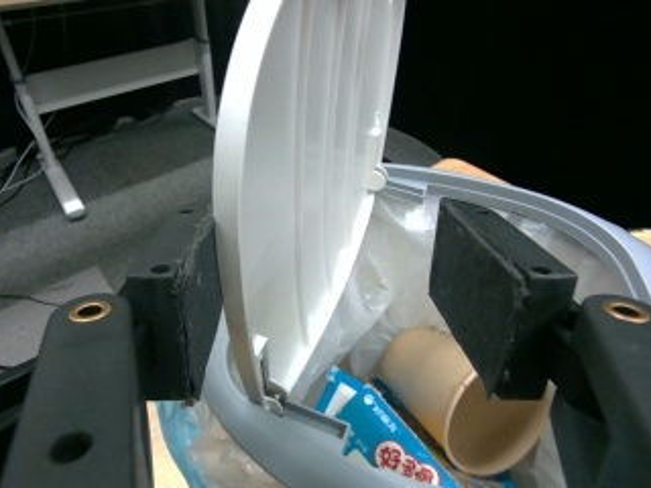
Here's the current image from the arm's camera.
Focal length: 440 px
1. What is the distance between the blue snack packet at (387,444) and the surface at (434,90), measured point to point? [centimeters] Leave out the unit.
127.8
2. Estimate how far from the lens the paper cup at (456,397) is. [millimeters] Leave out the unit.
241
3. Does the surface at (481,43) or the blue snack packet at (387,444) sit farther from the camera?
surface at (481,43)
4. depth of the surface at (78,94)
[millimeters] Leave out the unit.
1722
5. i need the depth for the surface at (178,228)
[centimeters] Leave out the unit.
9.3
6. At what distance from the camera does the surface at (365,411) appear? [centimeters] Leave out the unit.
20.3
